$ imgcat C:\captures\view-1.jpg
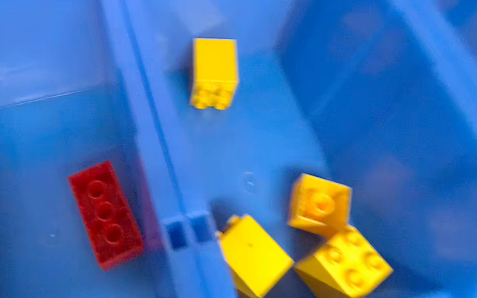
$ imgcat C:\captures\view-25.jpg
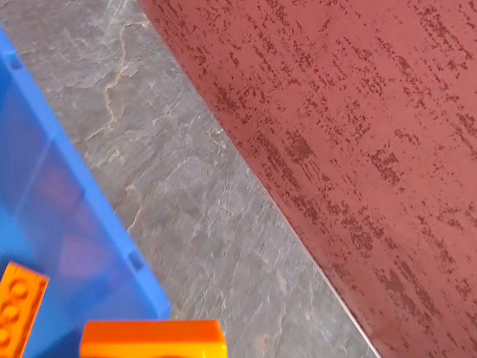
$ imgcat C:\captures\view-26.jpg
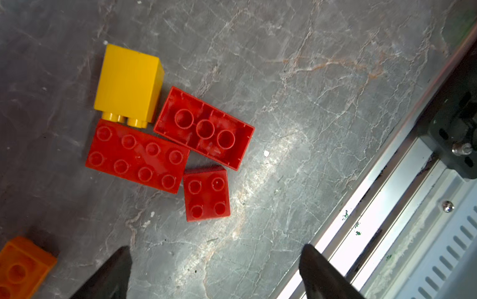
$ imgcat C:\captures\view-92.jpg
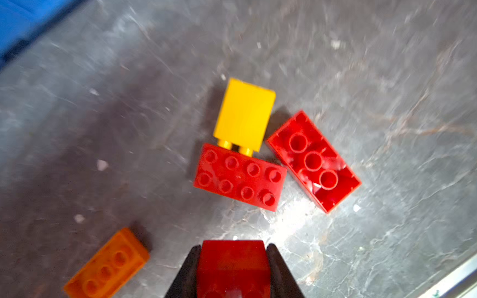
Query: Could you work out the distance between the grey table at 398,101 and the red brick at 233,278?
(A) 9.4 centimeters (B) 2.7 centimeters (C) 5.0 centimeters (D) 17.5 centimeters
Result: D
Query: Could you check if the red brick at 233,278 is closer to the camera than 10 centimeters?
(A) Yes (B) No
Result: A
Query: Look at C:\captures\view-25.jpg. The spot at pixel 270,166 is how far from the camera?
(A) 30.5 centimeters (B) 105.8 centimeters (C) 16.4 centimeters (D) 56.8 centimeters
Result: D
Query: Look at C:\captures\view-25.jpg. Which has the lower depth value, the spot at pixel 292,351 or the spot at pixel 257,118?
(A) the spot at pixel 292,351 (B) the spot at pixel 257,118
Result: A
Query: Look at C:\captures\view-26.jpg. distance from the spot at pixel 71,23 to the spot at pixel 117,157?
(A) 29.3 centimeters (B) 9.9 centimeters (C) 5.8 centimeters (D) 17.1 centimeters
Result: B
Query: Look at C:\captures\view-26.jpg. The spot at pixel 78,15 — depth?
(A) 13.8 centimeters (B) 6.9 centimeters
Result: A
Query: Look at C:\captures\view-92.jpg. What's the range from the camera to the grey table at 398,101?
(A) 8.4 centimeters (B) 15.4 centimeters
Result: B
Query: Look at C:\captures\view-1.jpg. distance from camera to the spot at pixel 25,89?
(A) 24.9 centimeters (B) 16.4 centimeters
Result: A
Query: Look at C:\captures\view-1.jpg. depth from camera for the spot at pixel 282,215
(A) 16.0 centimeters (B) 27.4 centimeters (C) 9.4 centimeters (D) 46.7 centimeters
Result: B
